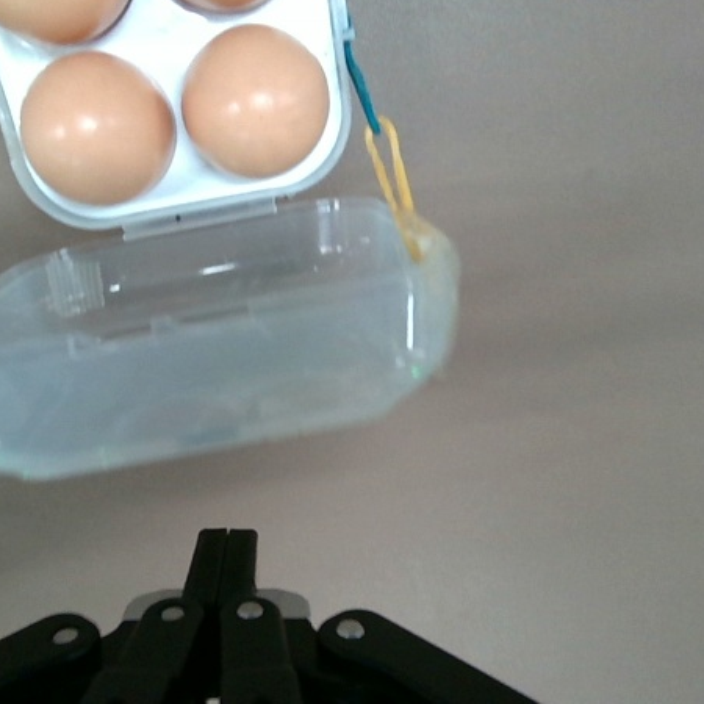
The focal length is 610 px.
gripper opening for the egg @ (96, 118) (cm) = 4.0
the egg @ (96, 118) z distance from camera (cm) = 15.7
